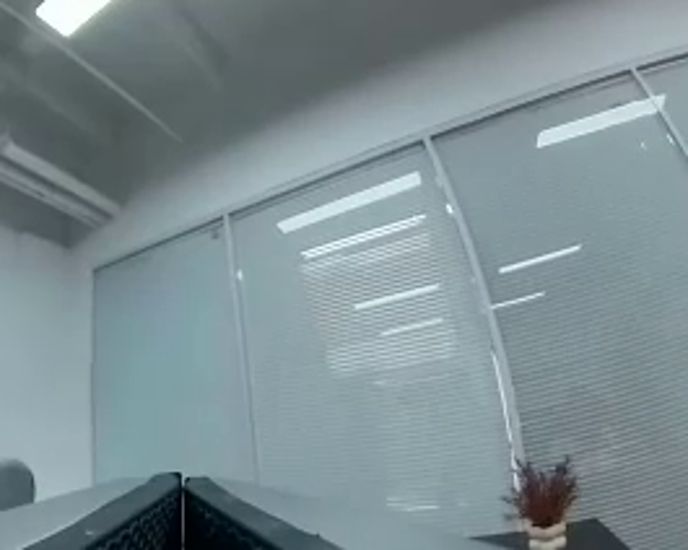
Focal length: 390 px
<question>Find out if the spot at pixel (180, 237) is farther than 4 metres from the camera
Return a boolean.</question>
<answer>false</answer>
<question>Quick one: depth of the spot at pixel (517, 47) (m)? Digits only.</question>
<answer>1.92</answer>
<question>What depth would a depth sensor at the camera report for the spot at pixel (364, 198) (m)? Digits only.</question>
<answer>1.90</answer>
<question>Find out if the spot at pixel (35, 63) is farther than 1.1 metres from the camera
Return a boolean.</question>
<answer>true</answer>
